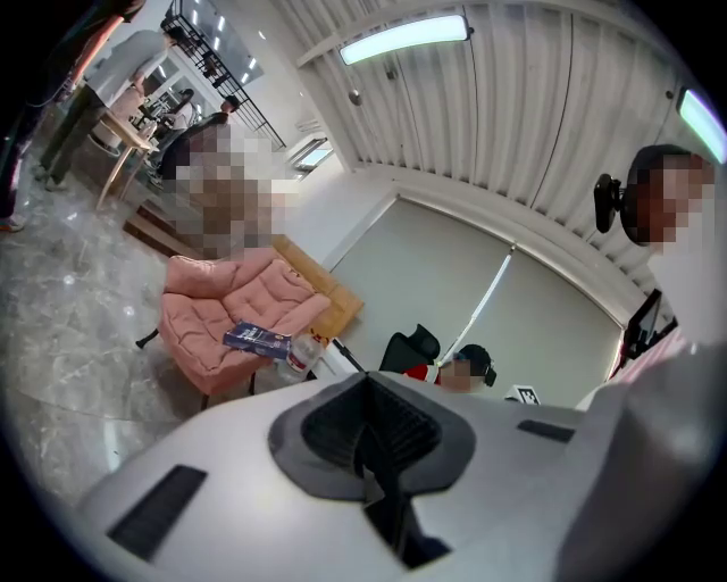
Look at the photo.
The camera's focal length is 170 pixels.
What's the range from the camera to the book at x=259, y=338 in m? 0.56 meters
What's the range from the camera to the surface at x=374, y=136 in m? 1.84 meters
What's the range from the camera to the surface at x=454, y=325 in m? 1.42 meters
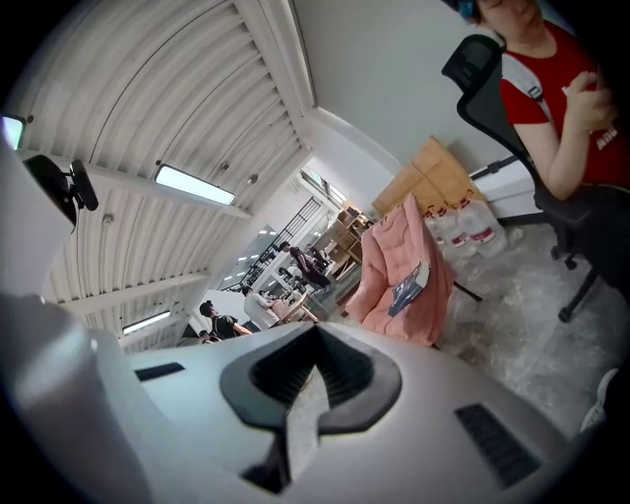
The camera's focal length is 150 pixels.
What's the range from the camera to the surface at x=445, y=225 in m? 0.97 meters
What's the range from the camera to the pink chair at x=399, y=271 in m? 0.92 meters
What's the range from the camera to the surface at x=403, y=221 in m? 0.81 meters
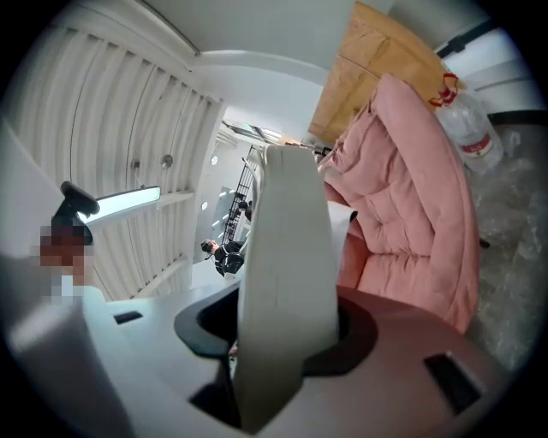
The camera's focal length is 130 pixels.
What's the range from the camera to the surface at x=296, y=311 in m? 0.06 meters
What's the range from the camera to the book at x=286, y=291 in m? 0.06 meters
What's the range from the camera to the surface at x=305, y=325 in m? 0.05 meters
